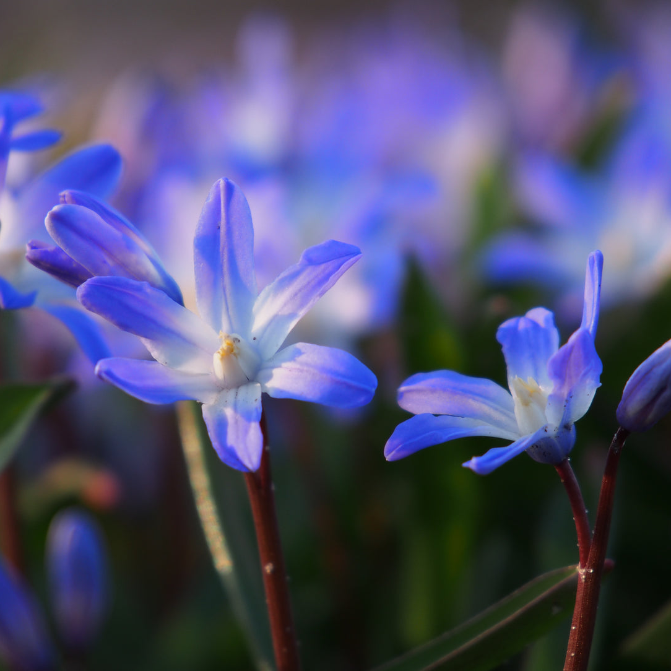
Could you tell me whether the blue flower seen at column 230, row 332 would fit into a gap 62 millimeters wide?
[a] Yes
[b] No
a
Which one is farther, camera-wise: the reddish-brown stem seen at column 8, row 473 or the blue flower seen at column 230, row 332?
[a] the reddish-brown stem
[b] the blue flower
a
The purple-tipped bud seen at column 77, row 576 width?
8 millimeters
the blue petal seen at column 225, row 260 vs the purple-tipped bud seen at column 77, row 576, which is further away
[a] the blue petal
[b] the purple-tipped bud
b
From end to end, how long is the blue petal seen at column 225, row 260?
15 millimeters
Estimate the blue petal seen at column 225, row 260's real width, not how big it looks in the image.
6 millimeters
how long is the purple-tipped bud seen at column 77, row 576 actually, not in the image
19 millimeters
